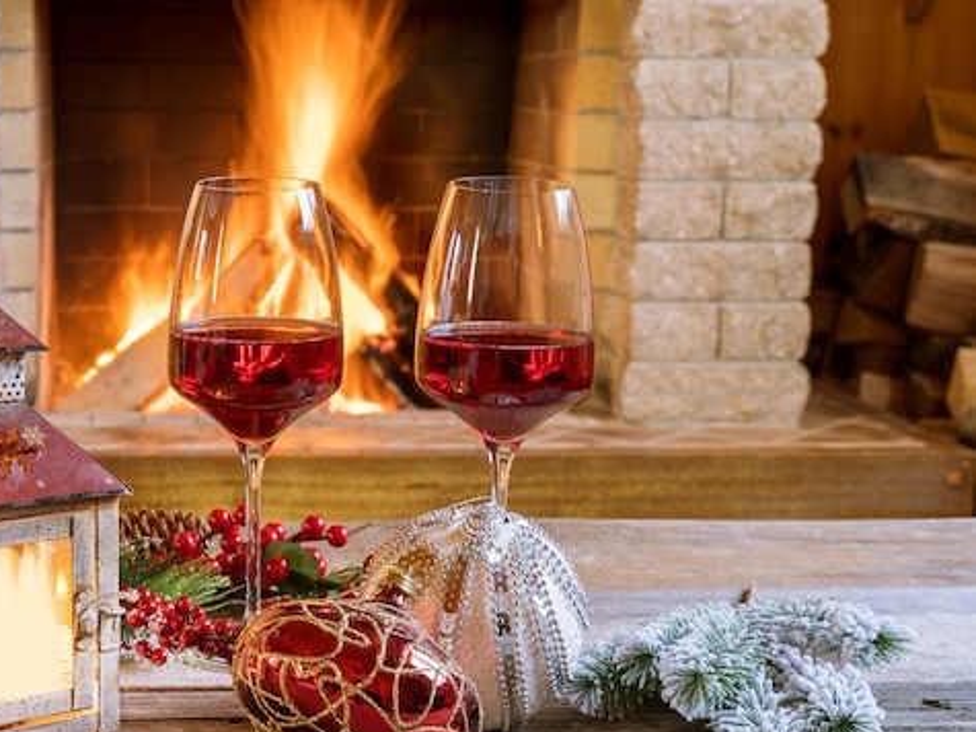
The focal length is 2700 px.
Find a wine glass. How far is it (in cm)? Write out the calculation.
Location: (255, 321)
Opposite edges: (251, 613), (255, 177)
Span in pixels = sqrt((255 - 251)^2 + (613 - 177)^2) = 436 px
Actual span ≈ 20.7 cm
Distance from the camera = focal length * actual span / span in pixels = 2700 * 20.7 / 436 = 128.2 cm
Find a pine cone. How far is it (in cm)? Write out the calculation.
Location: (159, 525)
Opposite edges: (120, 527), (206, 525)
Span in pixels = sqrt((206 - 120)^2 + (527 - 525)^2) = 86 px
Actual span ≈ 4.7 cm
Distance from the camera = focal length * actual span / span in pixels = 2700 * 4.7 / 86 = 147.6 cm
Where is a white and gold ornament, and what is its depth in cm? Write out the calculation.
Location: (490, 601)
Opposite edges: (416, 519), (564, 687)
Span in pixels = sqrt((564 - 416)^2 + (687 - 519)^2) = 224 px
Actual span ≈ 10.4 cm
Distance from the camera = focal length * actual span / span in pixels = 2700 * 10.4 / 224 = 125.4 cm
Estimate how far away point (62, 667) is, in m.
1.216
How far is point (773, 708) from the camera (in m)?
1.228
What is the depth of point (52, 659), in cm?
121.3
